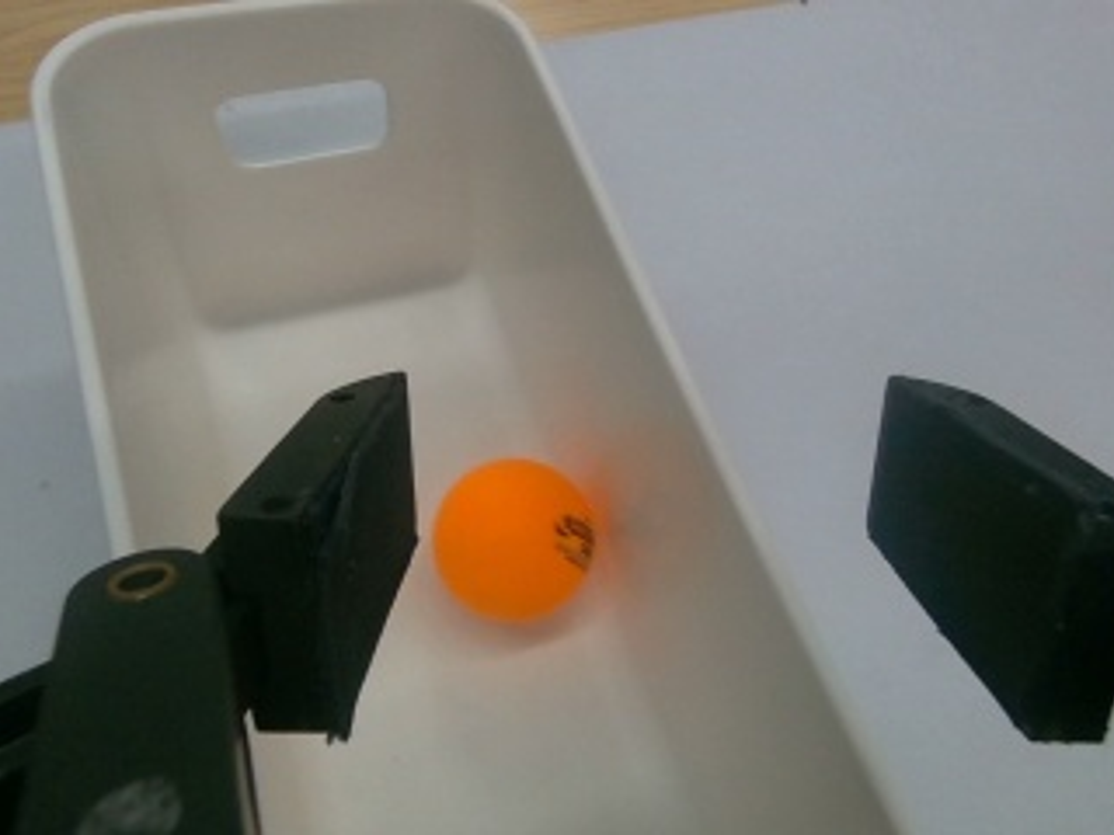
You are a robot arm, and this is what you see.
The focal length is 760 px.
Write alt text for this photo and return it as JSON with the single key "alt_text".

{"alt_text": "An orange ball with dark printing inside a long off-white plastic bin, seen between two black gripper fingers."}

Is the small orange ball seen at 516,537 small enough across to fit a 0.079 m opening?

yes

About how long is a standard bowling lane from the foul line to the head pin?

A standard bowling lane is 60 feet, or about 18.3 metres, from the foul line to the head pin.

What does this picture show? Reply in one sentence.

A black two-fingered gripper is held over an off-white bin that has an orange ball inside it.

